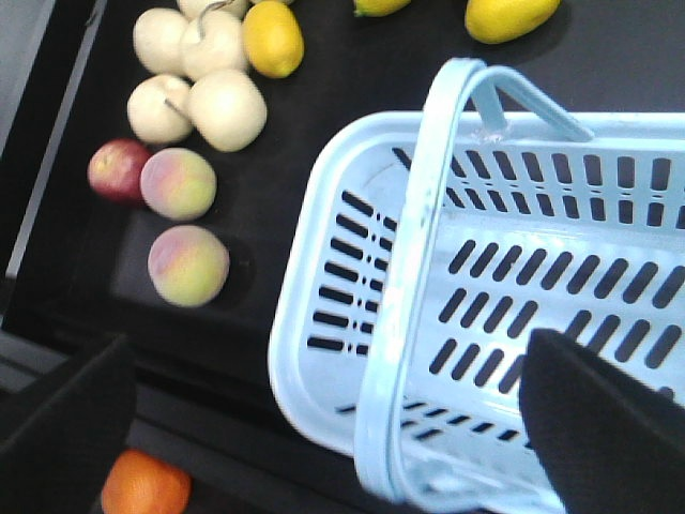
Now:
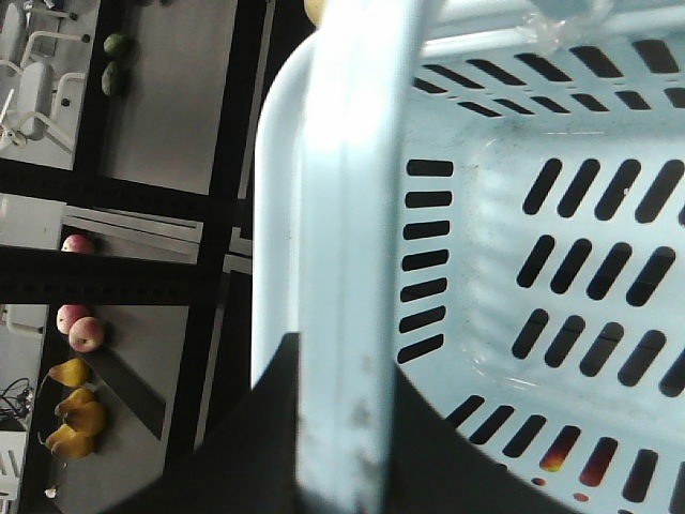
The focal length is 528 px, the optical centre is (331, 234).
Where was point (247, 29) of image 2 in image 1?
[57, 54]
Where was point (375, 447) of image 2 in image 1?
moved
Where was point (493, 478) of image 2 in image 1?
on the gripper
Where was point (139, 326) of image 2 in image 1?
out of view
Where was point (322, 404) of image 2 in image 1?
moved
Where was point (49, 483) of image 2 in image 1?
out of view
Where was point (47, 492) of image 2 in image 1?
out of view
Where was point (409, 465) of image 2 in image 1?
on the gripper
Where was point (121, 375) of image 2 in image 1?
out of view
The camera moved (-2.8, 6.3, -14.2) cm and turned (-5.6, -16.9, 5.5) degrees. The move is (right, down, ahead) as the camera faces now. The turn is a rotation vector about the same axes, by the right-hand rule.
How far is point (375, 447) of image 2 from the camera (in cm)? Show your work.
Same point in image 1: it moved, so can't triangulate
Estimated depth ≈ 7.6 cm
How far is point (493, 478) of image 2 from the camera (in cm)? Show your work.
Same point in image 1: it moves with the camera, so can't triangulate
Estimated depth ≈ 7.1 cm
